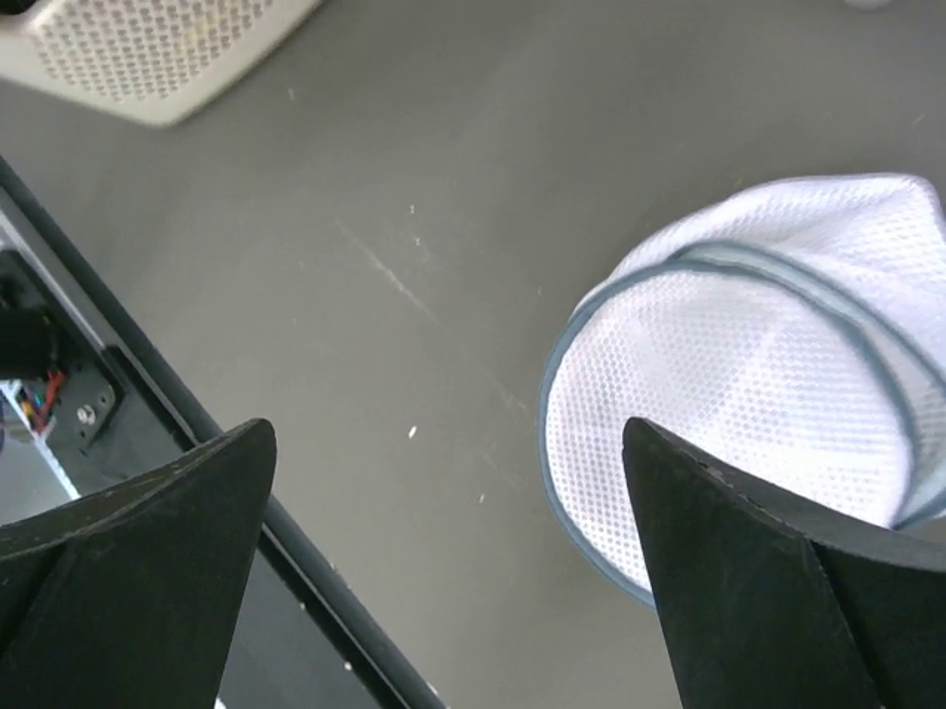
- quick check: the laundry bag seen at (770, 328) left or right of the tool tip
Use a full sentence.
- Compared with the jaws, the laundry bag seen at (770, 328) is off to the right.
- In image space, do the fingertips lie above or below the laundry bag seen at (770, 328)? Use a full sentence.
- In the picture, the fingertips are below the laundry bag seen at (770, 328).
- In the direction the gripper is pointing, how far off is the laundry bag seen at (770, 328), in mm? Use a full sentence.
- In the pointing direction, the distance still to close between the jaws and the laundry bag seen at (770, 328) is 93 millimetres.
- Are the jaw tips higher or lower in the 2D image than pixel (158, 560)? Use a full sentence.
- The jaw tips are higher in the 2D image.
